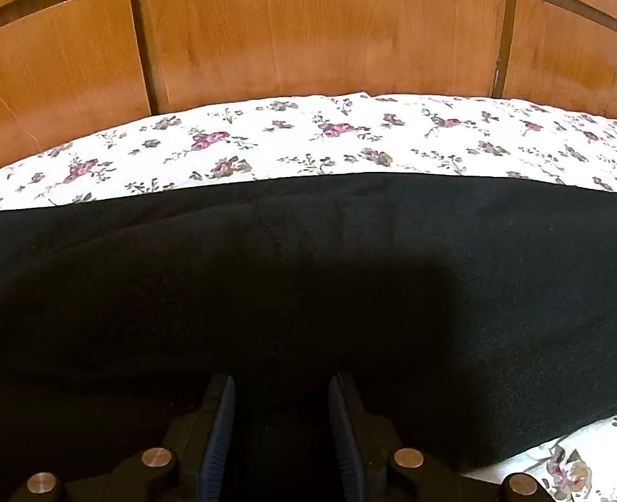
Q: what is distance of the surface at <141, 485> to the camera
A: approximately 5.9 cm
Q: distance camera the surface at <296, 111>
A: approximately 30.5 cm
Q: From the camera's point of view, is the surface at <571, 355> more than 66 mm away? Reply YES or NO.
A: YES
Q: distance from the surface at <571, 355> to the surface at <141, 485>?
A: approximately 14.3 cm
